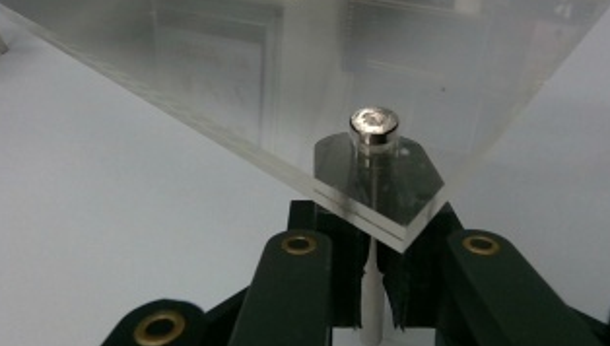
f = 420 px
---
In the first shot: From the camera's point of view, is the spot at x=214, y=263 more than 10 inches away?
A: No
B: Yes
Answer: A
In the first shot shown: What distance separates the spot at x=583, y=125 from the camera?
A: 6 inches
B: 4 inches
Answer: A
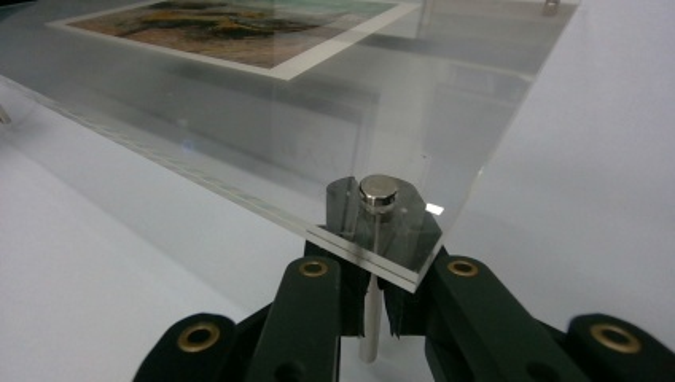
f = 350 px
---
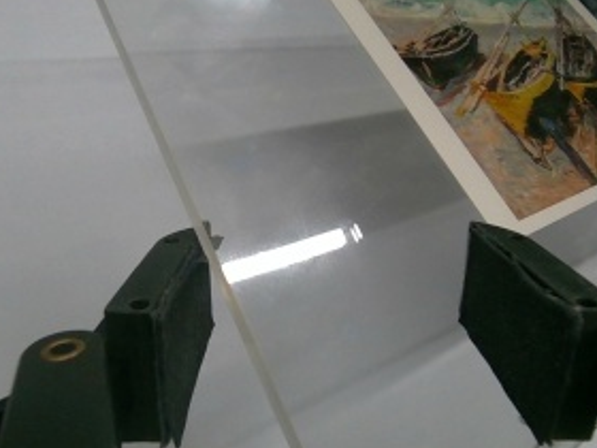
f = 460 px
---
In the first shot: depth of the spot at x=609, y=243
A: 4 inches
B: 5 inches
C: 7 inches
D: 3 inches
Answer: B
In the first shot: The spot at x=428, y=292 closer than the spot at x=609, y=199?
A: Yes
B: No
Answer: A
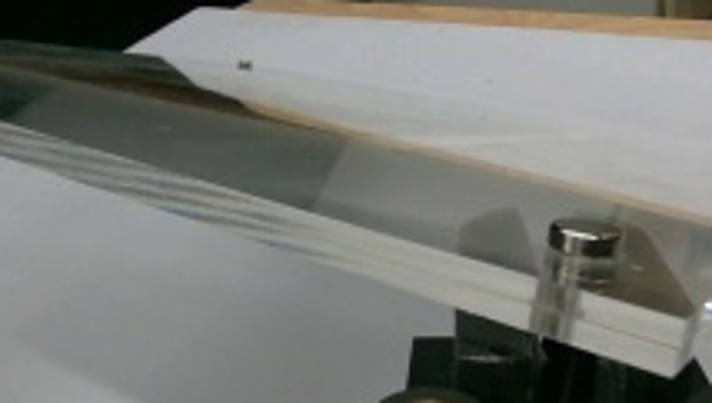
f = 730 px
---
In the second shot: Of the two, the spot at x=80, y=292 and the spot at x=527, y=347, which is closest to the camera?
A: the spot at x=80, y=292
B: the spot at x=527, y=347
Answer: B
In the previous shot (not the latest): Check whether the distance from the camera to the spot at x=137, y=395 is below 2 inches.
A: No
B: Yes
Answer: A
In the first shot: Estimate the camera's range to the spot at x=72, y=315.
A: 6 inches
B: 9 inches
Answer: A
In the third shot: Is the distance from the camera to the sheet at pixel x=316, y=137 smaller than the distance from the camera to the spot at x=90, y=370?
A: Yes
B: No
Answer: B
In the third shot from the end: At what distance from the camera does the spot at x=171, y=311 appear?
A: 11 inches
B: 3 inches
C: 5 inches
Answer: C
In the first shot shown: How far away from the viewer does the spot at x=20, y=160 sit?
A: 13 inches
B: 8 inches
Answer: B
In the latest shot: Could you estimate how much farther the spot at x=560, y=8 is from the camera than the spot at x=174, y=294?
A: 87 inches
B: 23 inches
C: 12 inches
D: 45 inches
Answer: D
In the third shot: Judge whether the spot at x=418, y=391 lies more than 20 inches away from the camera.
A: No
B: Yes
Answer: A
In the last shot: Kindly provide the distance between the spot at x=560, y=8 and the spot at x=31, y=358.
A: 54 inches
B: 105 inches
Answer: A
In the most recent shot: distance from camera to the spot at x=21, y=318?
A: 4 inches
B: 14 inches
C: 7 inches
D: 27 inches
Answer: B
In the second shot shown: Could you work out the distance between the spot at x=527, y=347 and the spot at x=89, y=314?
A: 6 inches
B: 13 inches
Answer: A
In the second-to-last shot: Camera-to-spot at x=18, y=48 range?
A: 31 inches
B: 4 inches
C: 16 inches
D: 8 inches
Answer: D
